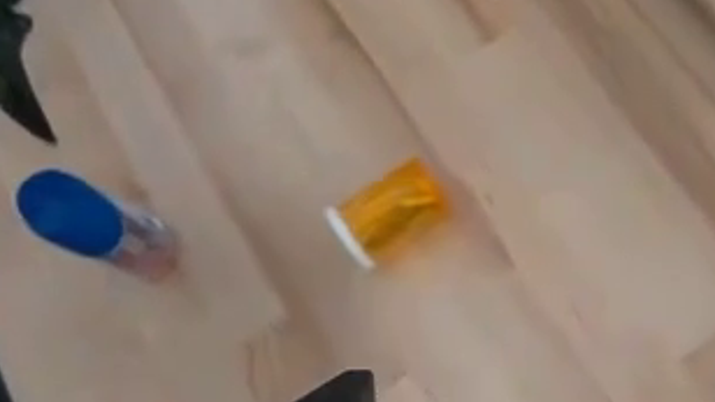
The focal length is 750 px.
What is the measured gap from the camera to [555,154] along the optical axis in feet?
1.56

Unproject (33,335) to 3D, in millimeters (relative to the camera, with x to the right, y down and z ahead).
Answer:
(-221, 95, 563)

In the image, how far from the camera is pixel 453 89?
51.6 centimetres

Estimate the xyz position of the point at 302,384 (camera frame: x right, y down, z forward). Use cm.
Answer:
(-3.3, 11.6, 48.2)

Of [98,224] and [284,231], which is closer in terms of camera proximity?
[98,224]

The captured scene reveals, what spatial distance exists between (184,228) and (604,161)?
290 mm

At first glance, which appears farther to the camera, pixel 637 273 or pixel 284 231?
pixel 284 231

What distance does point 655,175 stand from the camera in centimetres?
44.9

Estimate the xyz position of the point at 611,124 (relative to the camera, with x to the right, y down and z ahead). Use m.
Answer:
(0.163, -0.050, 0.469)

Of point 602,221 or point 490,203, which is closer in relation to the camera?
point 602,221

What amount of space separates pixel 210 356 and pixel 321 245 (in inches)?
4.05

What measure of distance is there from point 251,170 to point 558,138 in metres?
0.21

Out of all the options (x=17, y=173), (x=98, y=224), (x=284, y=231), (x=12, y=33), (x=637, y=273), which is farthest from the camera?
(x=17, y=173)

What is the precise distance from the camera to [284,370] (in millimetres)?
490

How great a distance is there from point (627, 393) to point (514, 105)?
7.89 inches

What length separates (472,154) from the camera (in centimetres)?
49.5

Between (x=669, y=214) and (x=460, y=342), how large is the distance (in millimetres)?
150

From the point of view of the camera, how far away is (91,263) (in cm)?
56.6

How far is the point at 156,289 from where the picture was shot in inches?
21.31

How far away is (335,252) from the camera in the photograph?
505 millimetres

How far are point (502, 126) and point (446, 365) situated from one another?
0.526ft

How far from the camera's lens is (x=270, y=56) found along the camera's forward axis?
57.4 cm

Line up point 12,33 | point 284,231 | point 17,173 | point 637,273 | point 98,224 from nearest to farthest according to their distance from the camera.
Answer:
point 12,33 → point 637,273 → point 98,224 → point 284,231 → point 17,173
